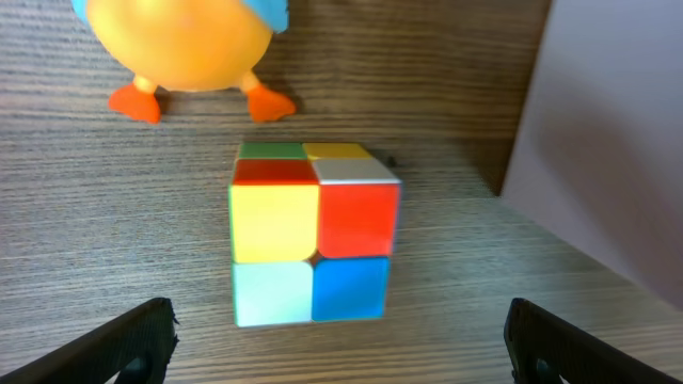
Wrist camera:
Q: With the gripper at the image centre, which of its sides is less likely to bump the duck, right or left?
A. left
B. right
A: B
Q: Which side of the colour cube near (x=314, y=197) is the duck not on, right or left?
A. right
B. left
A: A
